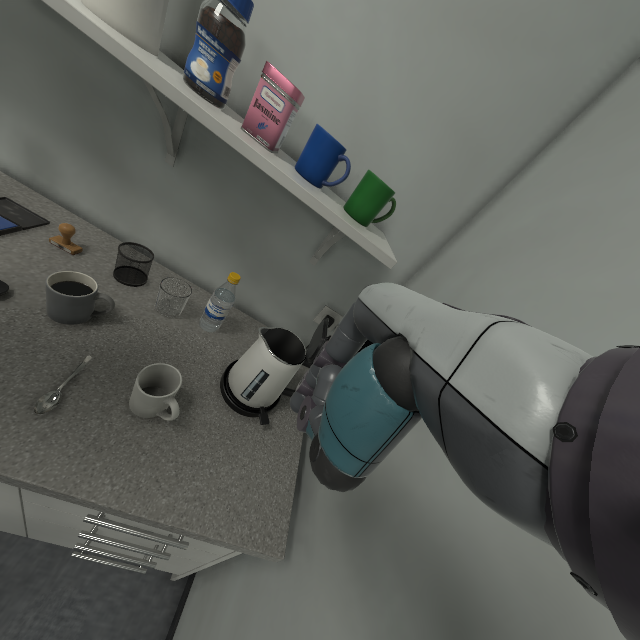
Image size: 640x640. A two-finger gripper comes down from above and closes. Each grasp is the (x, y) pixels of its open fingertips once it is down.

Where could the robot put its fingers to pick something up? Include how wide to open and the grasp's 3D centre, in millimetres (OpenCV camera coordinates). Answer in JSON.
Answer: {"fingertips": [[128, 395], [180, 392]], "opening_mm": 90, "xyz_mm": [-336, 152, 499]}

